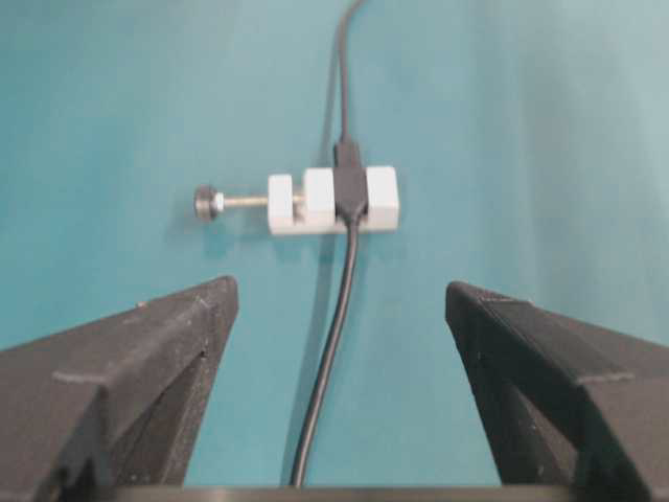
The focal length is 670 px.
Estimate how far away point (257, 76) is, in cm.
41.5
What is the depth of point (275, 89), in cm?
40.8
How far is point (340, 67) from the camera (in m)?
0.418
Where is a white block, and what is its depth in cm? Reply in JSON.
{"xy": [279, 185], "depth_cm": 34.1}
